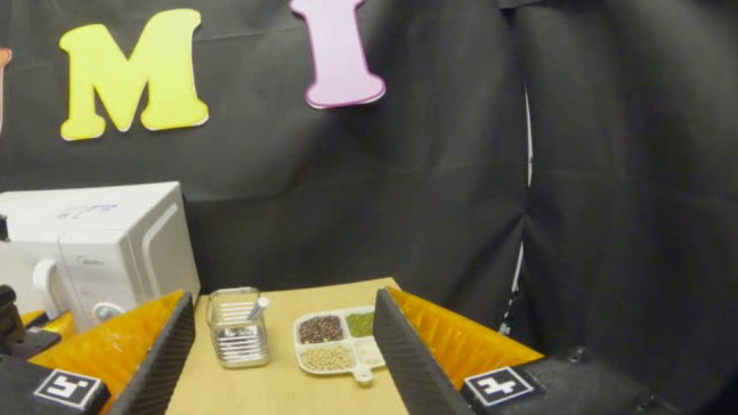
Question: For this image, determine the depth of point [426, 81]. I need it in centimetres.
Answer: Its depth is about 74.6 centimetres.

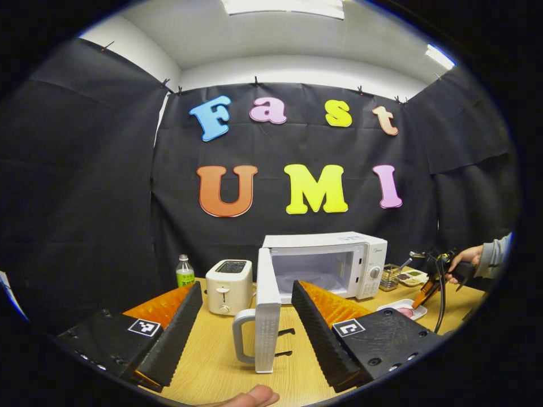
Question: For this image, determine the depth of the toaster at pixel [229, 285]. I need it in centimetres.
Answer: Its depth is about 42.0 centimetres.

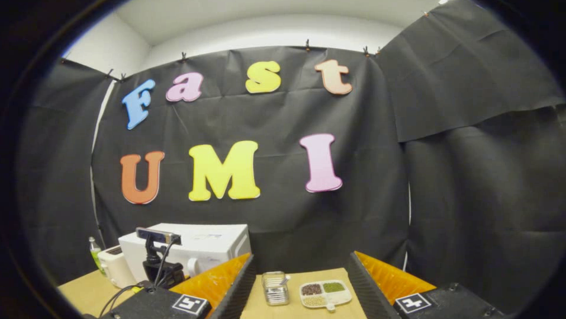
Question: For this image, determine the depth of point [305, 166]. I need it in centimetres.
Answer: Its depth is about 85.4 centimetres.

